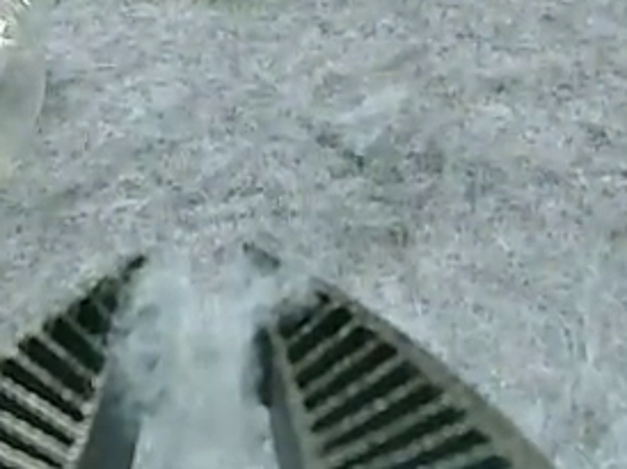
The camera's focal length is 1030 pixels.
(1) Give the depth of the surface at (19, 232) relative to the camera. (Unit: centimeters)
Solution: 21.8 cm
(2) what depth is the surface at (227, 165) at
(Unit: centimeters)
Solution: 23.2 cm
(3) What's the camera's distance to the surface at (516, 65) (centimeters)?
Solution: 25.7 cm
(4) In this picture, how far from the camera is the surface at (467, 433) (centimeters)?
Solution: 10.2 cm
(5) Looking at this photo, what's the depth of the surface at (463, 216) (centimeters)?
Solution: 23.3 cm
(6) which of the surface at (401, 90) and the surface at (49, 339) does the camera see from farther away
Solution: the surface at (401, 90)
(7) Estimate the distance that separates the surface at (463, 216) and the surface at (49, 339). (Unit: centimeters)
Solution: 13.4 cm
